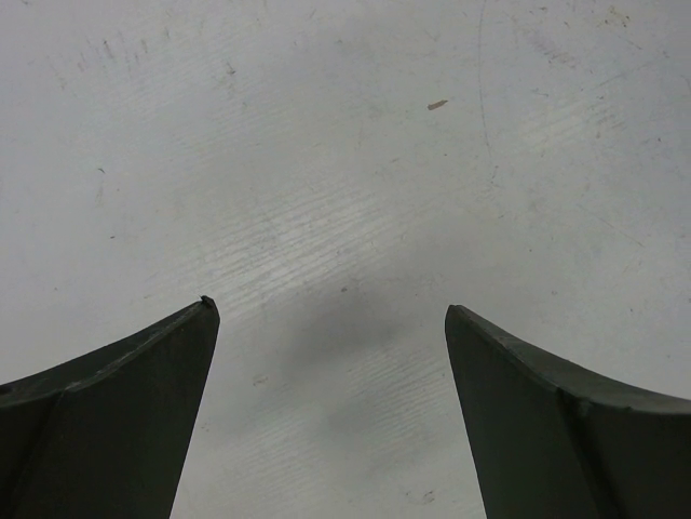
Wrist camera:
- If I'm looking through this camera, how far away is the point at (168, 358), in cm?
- Around 11.2 cm
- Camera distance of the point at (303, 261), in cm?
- Around 24.8 cm
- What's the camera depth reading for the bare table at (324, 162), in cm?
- Around 25.0 cm
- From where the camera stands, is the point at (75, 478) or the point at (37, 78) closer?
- The point at (75, 478)
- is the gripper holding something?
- no, it's empty.
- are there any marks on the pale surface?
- yes, it has scratches, scuffs and little specks on it.
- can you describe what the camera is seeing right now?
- it's looking at a pale grey, worn surface with scuffs, scratches and small specks on it. two dark gripper fingers poke in from the bottom left and bottom right corners. there's nothing between them to grab.
